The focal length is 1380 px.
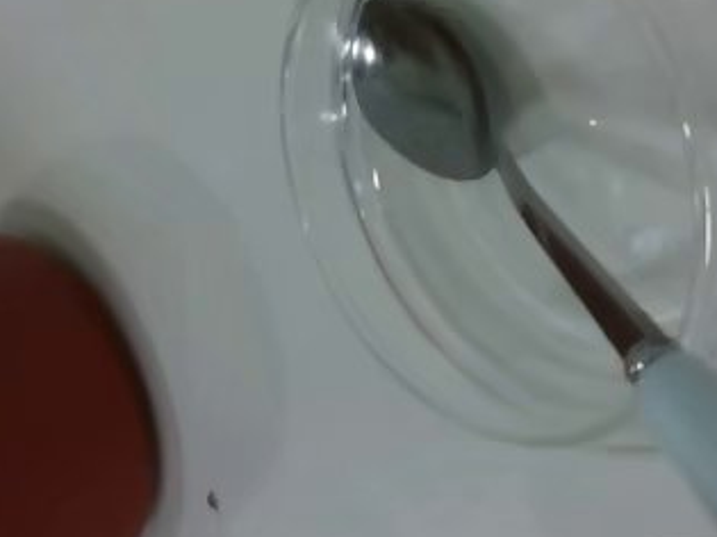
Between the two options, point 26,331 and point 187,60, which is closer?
point 187,60

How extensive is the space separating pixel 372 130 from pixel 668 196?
0.184 ft

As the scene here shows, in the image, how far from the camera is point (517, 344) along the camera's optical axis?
214 mm

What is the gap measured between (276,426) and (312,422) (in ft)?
0.04

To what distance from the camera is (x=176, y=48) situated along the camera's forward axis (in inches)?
10.12

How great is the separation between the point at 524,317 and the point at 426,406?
0.105 ft

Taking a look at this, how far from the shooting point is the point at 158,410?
30.2 cm

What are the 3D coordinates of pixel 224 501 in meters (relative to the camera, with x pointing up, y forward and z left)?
(-0.050, 0.293, 0.029)

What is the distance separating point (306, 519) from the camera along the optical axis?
27.3 cm

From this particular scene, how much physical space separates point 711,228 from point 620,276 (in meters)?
0.02

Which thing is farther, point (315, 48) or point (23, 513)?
point (23, 513)

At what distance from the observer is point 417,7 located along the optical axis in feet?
0.67

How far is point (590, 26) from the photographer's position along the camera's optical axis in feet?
0.61

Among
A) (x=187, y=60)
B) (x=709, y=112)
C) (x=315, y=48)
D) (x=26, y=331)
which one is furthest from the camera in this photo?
(x=26, y=331)

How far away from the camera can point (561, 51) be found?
19.1 centimetres

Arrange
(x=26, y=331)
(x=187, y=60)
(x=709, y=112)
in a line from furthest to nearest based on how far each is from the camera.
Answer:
1. (x=26, y=331)
2. (x=187, y=60)
3. (x=709, y=112)

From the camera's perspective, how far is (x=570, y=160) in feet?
0.64

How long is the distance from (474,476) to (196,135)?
3.28 inches

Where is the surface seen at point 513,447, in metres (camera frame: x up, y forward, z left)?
(-0.029, 0.223, -0.025)

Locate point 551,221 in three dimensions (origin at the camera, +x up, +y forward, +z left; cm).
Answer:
(0.7, 19.9, -2.8)

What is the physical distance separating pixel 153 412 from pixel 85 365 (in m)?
0.02

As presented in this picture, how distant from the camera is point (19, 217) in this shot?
12.71 inches

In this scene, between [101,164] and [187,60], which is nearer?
[187,60]
